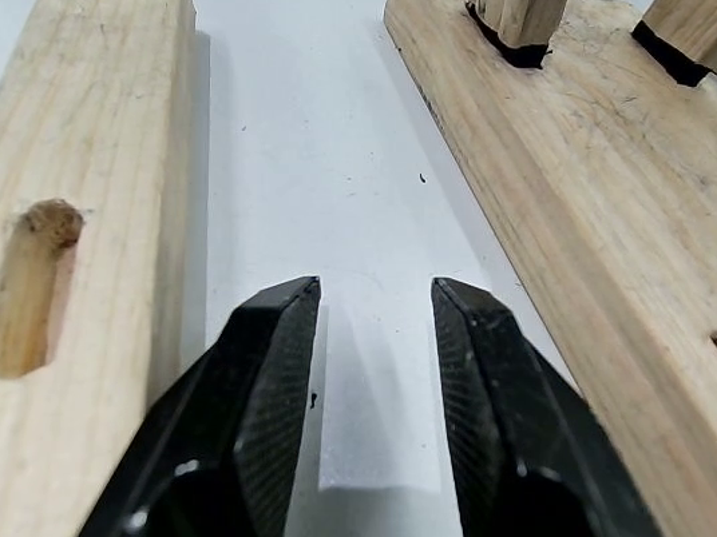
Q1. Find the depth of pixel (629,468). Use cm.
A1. 9.1 cm

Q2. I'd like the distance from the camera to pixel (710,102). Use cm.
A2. 16.1 cm

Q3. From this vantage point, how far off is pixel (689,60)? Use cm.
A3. 16.1 cm

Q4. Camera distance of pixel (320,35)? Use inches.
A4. 6.6 in

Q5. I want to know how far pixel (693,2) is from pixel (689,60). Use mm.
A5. 22 mm

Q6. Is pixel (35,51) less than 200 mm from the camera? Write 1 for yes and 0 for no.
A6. 1

